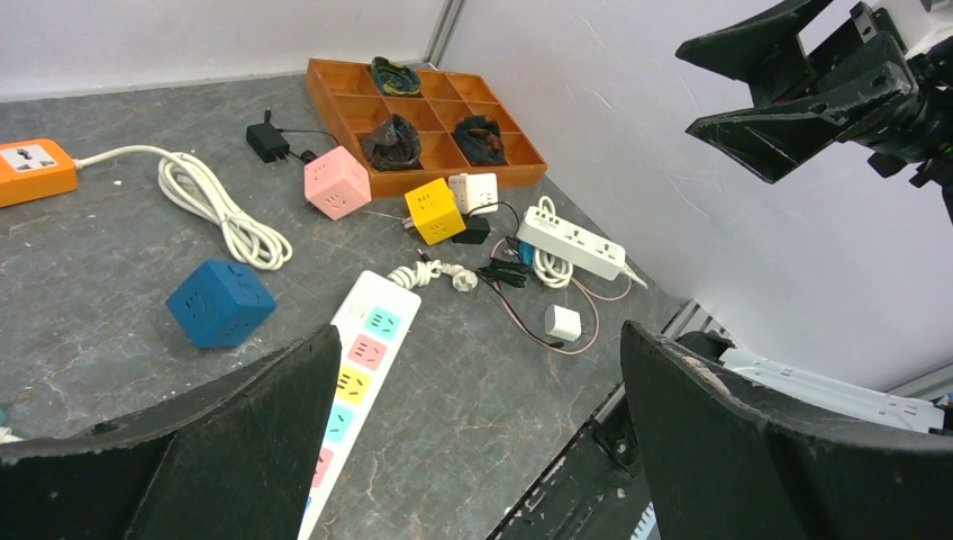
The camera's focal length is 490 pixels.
Imagine showing someone this image flipped left-to-right; which object would they see farther left, the yellow cube at [432, 205] or the blue cube at [219, 304]? Answer: the yellow cube
If the blue cube at [219, 304] were shoved to the left across the picture, would it head toward the middle or the edge? Answer: the edge
